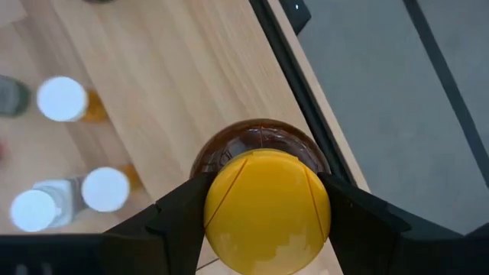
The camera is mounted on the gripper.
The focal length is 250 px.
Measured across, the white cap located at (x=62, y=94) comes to 4.9 cm.
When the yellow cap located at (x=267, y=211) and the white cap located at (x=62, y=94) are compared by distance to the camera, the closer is the yellow cap.
